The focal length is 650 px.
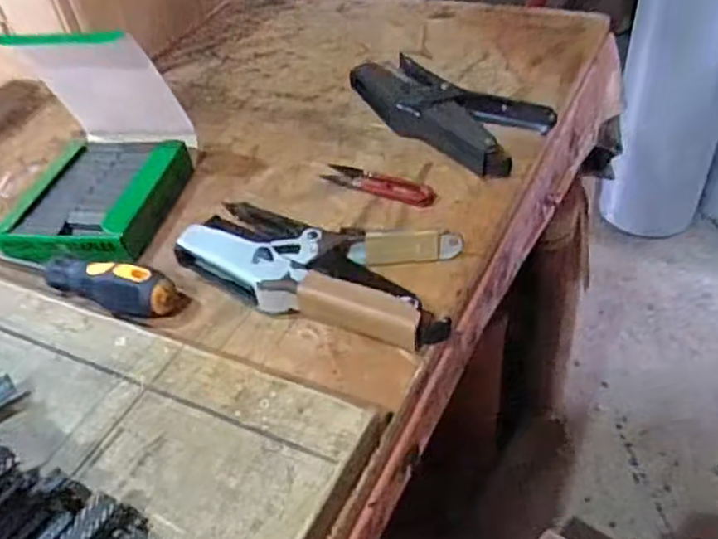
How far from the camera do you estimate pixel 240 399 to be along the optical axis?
350 mm

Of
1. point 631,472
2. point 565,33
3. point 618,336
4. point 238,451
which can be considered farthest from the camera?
point 618,336

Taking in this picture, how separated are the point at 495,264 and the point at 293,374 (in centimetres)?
17.2

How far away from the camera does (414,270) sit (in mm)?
439

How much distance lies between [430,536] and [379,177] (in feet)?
1.864

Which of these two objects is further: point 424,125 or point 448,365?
point 424,125

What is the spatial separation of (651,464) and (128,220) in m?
1.052

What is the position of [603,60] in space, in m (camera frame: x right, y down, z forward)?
(0.256, -0.218, 0.684)

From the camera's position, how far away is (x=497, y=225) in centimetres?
46.9

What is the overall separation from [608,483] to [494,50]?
820 mm

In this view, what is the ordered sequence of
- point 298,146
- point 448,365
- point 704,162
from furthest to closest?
point 704,162 → point 298,146 → point 448,365

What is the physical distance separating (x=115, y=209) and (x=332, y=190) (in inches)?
6.48

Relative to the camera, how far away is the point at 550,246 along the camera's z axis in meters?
0.896

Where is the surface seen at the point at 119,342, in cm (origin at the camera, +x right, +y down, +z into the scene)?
(-14.4, 4.4, 39.4)

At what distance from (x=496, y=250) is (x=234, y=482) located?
0.824ft

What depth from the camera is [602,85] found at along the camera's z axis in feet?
2.269

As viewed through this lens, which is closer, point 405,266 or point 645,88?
point 405,266

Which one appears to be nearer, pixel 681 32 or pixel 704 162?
pixel 681 32

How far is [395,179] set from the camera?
51.8 centimetres

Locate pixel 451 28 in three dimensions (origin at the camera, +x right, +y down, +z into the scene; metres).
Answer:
(0.102, -0.266, 0.721)

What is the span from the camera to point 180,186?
0.551 metres

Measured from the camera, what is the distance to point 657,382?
1302 millimetres

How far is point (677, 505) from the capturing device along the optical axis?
1119 millimetres
